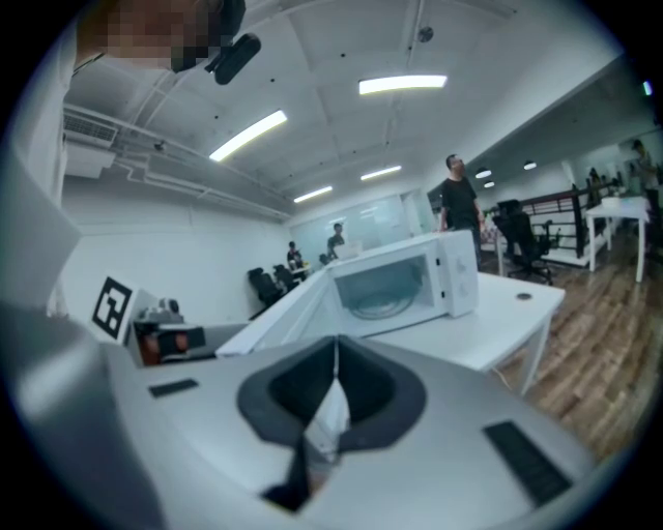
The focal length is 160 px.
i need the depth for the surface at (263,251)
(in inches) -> 169 inches
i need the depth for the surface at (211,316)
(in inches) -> 90 inches
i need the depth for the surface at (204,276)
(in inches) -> 94 inches
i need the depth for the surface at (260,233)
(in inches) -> 171 inches
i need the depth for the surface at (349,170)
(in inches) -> 197 inches
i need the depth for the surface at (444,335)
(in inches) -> 14 inches
